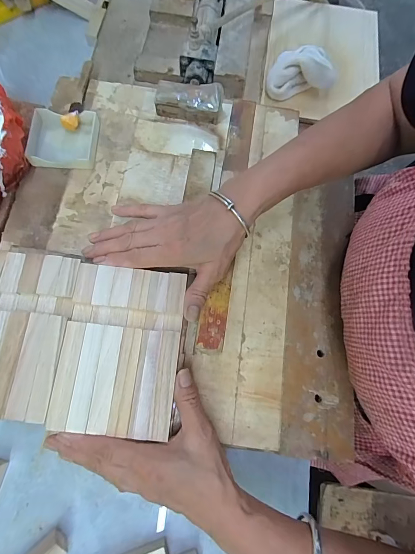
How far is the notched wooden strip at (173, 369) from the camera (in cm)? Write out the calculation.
Edge pixels: (175, 270), (166, 440)
Real size ≈ 16.0 cm
Apparent size = √((175 − 166)² + (440 − 270)²) = 170 px
Focal length ≈ 310 px
Depth = focal length × real size ÷ apparent size = 310 × 16.0 ÷ 170 = 29.2 cm
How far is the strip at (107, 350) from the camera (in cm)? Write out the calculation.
Edge pixels: (114, 268), (93, 434)
Real size ≈ 15.5 cm
Apparent size = √((114 − 93)² + (434 − 268)²) = 167 px
Depth = focal length × real size ÷ apparent size = 310 × 15.5 ÷ 167 = 28.8 cm
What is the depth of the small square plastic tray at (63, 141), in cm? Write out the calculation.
Edge pixels: (27, 139), (98, 139)
Real size ≈ 8.6 cm
Apparent size = 98 − 27 = 71 px
Depth = focal length × real size ÷ apparent size = 310 × 8.6 ÷ 71 = 37.5 cm
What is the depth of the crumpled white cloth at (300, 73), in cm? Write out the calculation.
Edge pixels: (264, 87), (335, 69)
Real size ≈ 10.0 cm
Apparent size = √((335 − 264)² + (87 − 69)²) = 73 px
Depth = focal length × real size ÷ apparent size = 310 × 10.0 ÷ 73 = 42.5 cm
